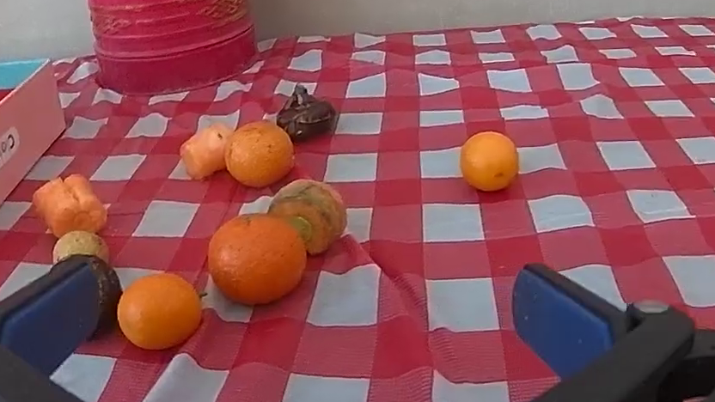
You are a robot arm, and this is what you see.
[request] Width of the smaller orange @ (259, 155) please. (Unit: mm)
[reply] About 38 mm
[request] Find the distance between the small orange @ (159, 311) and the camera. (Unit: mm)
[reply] About 238 mm
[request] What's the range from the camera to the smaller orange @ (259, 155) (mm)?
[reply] About 351 mm
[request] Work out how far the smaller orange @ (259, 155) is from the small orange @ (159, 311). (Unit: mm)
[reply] About 130 mm
